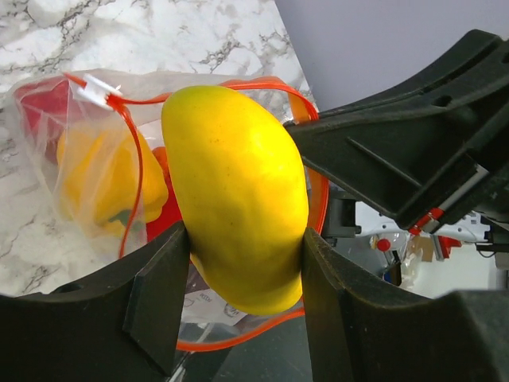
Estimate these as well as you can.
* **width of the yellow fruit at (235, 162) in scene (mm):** 52
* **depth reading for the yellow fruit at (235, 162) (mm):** 111
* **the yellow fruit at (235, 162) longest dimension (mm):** 104
